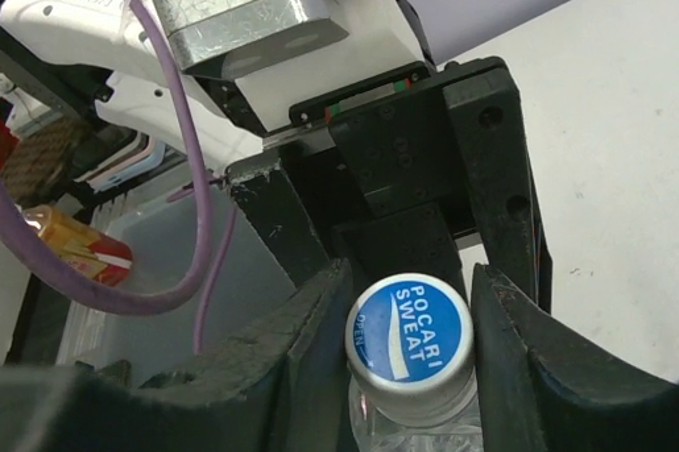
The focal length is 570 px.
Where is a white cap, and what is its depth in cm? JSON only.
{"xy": [408, 331], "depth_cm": 13.1}
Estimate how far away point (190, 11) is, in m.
0.14
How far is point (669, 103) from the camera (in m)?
0.58
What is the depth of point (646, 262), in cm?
51.2
